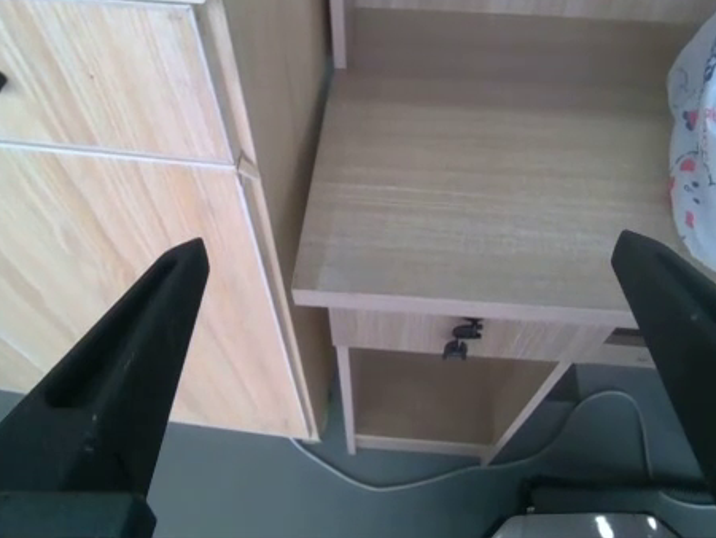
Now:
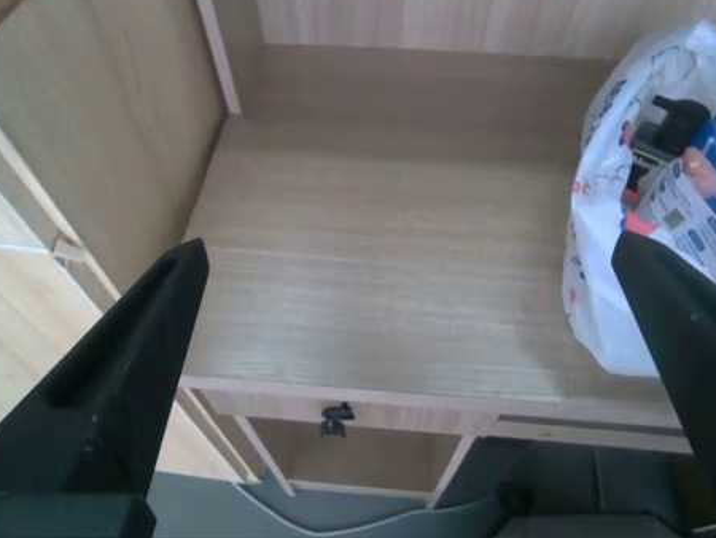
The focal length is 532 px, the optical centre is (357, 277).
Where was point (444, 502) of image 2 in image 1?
[502, 456]
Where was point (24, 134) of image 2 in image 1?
[239, 52]
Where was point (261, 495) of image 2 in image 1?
[320, 453]
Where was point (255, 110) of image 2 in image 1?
[357, 66]
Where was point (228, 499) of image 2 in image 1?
[285, 456]
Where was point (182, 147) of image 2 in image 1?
[307, 93]
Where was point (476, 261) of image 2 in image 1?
[585, 197]
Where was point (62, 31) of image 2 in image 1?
out of view
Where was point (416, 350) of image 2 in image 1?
[543, 271]
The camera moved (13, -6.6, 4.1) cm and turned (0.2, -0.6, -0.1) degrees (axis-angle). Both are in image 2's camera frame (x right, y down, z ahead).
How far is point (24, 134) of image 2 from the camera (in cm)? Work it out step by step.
In image 1: (239, 52)
Lens distortion: small
With the camera's turn undone = (239, 52) rotated by (-0.2, 0.6, 0.1) degrees = (245, 54)
Shift in x = 245 − 24 = 221 px
Pixels from centre = 245 − 357 = -112 px
Depth = (focal length × move right − pixels from centre × move ahead) / shift = (532 × 13 − (-112) × 4.1) / 221 = (6916 − (-459.2)) / 221 = 7375.2 / 221 = 33.4 cm
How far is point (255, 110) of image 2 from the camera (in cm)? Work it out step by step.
In image 1: (357, 66)
Lens distortion: small
With the camera's turn undone = (357, 66) rotated by (-0.2, 0.6, 0.1) degrees = (363, 68)
Shift in x = 363 − 255 = 108 px
Pixels from centre = 363 − 357 = 6 px
Depth = (focal length × move right − pixels from centre × move ahead) / shift = (532 × 13 − 6 × 4.1) / 108 = (6916 − 24.6) / 108 = 6891.4 / 108 = 63.8 cm
